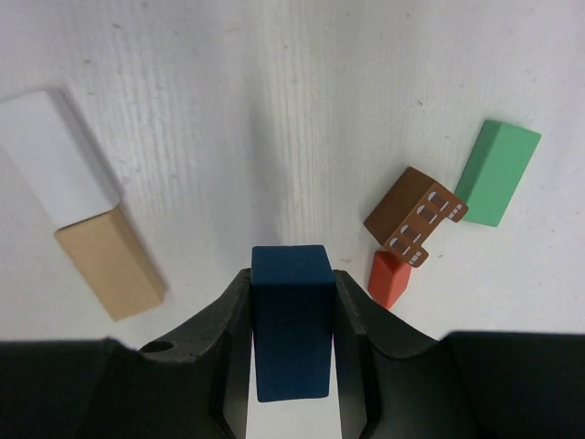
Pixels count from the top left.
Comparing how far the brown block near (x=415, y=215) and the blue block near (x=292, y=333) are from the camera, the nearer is the blue block.
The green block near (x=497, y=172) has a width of 3cm.
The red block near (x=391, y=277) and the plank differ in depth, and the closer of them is the plank.
